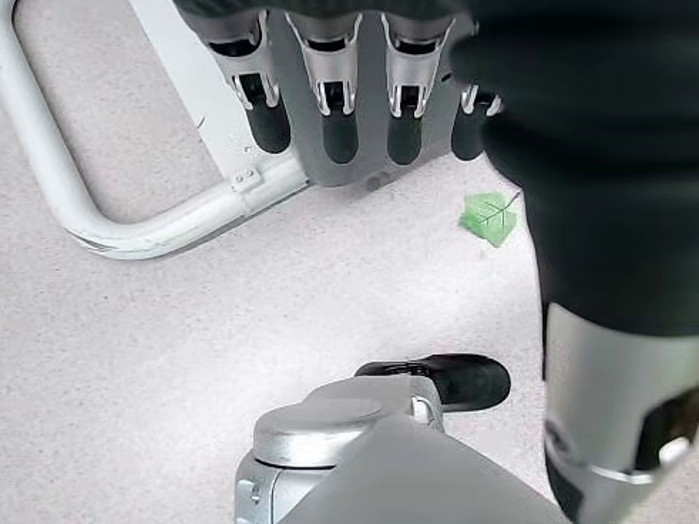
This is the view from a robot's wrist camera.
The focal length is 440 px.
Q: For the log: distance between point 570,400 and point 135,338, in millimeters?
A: approx. 640 mm
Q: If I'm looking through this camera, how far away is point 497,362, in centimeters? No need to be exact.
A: approx. 54 cm
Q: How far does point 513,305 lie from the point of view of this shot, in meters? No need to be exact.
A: approx. 0.56 m
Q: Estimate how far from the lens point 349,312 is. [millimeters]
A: approx. 590 mm
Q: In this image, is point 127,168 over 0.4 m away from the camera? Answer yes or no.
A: yes
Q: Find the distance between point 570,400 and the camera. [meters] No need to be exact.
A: approx. 0.07 m
